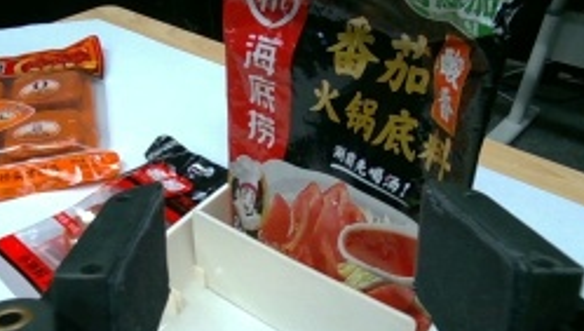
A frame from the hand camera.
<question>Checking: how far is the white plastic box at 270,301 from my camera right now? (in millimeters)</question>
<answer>270 mm.</answer>
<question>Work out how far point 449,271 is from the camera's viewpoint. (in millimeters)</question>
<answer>90 mm.</answer>
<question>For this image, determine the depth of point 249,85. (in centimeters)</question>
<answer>25.5 cm.</answer>
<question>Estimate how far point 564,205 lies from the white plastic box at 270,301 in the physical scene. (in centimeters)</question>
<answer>24.9 cm.</answer>
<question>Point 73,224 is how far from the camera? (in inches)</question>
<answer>12.4 in.</answer>
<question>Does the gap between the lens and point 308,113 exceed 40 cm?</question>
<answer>No.</answer>
